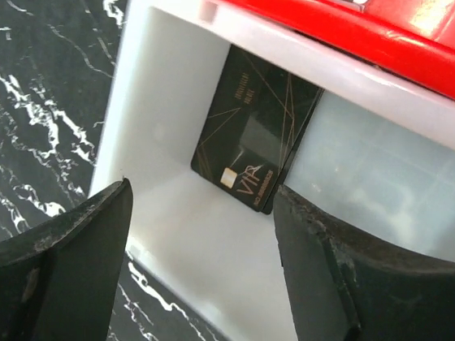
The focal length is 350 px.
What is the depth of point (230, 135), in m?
0.20
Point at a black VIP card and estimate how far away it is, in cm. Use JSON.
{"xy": [266, 99], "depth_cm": 18.6}
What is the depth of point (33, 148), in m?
0.34
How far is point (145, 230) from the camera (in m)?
0.17
